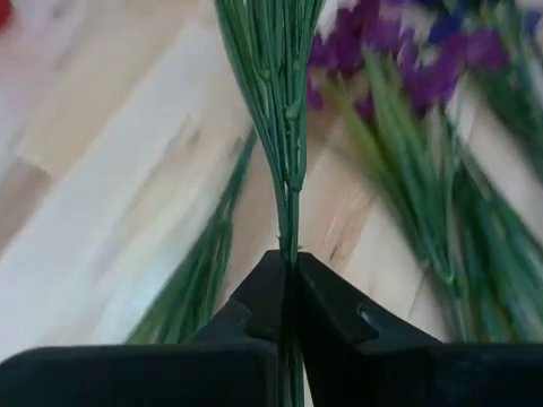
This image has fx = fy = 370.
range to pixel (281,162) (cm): 10.8
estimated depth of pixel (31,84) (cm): 23.2
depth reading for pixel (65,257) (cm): 19.9
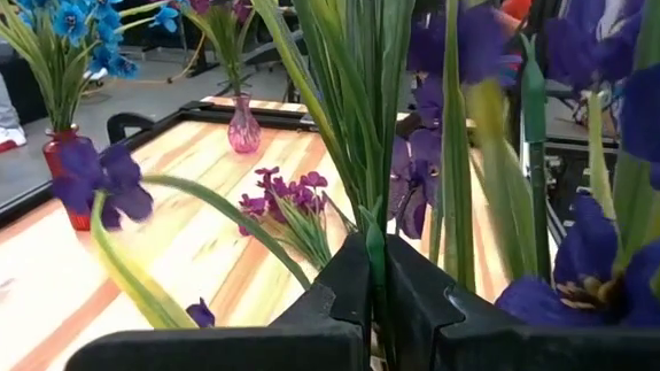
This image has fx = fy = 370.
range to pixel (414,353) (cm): 6.9
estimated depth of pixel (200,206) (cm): 55.2
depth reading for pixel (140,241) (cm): 47.5
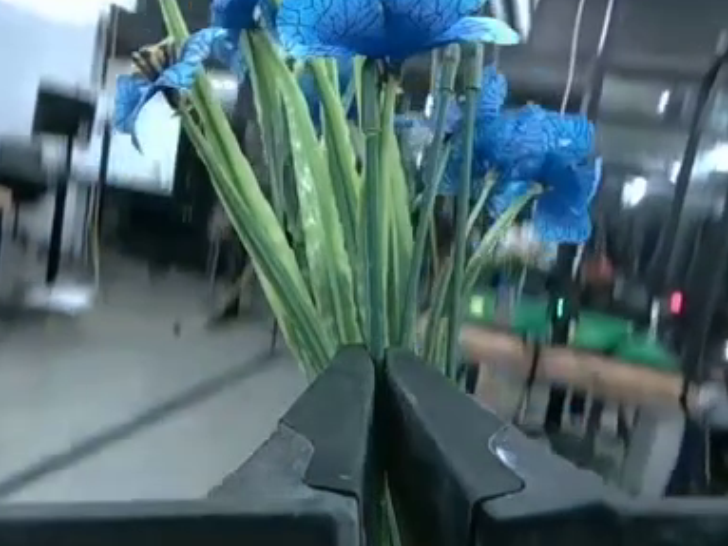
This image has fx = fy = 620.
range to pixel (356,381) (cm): 8.9
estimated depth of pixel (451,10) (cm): 10.5
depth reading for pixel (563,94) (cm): 465.9
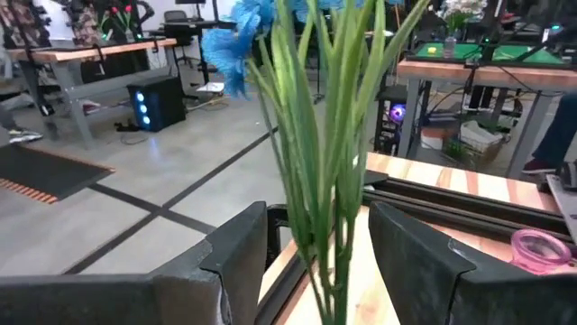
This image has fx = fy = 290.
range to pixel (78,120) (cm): 257.5
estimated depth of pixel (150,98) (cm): 284.9
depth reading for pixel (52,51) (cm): 236.8
